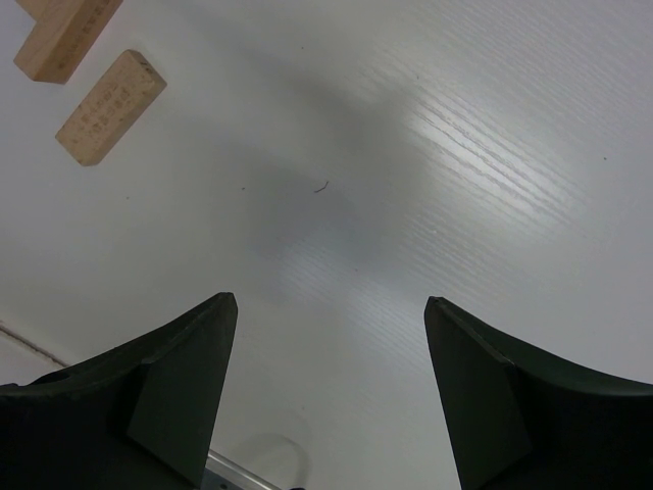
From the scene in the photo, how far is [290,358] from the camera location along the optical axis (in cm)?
29.1

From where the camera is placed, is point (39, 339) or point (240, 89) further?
point (39, 339)

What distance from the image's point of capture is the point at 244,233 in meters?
0.265

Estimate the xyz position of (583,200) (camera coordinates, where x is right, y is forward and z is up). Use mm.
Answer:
(145, 231, 29)

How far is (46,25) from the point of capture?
0.714 feet

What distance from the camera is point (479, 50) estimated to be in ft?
0.702

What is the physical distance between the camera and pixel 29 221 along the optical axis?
0.927 feet

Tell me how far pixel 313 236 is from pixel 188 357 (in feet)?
0.531

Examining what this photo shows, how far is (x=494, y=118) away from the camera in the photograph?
224 millimetres

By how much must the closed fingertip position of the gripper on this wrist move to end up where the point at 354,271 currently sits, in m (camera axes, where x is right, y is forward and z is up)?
(0.016, 0.114, 0.008)

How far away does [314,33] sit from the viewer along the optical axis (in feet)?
0.727

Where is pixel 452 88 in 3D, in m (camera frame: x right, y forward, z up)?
(0.066, 0.222, 0.090)

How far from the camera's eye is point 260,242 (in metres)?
0.265

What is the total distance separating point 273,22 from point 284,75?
2.8 centimetres

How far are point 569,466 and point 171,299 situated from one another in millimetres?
273

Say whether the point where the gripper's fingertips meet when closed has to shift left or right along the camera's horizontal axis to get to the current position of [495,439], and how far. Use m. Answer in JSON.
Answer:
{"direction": "right", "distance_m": 0.038}

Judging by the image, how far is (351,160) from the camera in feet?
0.791

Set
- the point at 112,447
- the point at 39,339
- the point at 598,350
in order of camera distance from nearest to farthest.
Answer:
the point at 112,447 < the point at 598,350 < the point at 39,339

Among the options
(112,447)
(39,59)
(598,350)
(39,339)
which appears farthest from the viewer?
(39,339)

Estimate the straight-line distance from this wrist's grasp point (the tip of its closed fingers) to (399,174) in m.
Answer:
0.121

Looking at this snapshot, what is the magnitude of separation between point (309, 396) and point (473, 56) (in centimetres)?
24.8

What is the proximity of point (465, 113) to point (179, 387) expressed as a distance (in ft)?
0.663

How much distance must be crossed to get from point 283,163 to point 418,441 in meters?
0.225

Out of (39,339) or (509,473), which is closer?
(509,473)

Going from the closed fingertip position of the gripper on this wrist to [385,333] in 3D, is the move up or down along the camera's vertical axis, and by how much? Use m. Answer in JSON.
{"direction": "down", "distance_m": 0.035}

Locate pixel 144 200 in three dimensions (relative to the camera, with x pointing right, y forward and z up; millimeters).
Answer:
(-126, 266, 33)

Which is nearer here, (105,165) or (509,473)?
(509,473)
